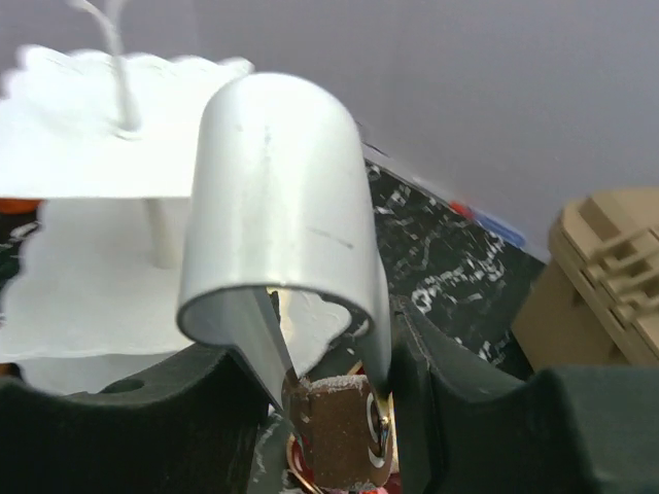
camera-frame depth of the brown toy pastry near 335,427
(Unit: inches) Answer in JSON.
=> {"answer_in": 4.5}
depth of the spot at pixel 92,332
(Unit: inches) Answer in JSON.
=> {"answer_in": 12.4}
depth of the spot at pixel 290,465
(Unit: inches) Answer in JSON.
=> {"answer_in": 15.3}
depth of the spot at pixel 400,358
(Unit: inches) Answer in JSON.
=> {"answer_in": 3.9}
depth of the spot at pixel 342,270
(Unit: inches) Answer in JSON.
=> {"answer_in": 3.3}
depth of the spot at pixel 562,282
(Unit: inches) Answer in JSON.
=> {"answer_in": 15.9}
